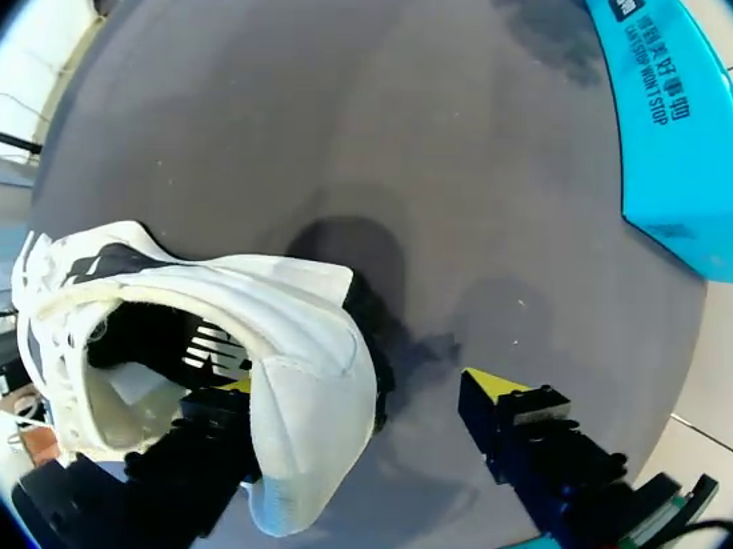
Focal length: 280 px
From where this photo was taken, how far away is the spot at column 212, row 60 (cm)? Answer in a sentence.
In camera coordinates, the spot at column 212, row 60 has a depth of 14.1 cm.
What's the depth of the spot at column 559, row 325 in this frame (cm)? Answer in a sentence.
The estimated depth of the spot at column 559, row 325 from the camera is 16.7 cm.
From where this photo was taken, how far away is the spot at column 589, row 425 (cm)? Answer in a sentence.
Looking through the camera, the spot at column 589, row 425 is about 17.9 cm away.
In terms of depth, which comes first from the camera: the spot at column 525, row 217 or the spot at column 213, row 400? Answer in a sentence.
Of the spot at column 525, row 217 and the spot at column 213, row 400, nearest the camera position is the spot at column 213, row 400.
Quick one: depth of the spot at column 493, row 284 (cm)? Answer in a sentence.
Seen from the camera, the spot at column 493, row 284 lies at a depth of 16.2 cm.
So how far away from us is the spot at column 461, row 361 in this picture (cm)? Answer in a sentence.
The spot at column 461, row 361 appears at a camera distance of 16.5 cm.
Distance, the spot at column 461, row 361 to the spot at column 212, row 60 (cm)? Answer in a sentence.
Taking depth into account, the spot at column 461, row 361 and the spot at column 212, row 60 are 28.0 cm apart.
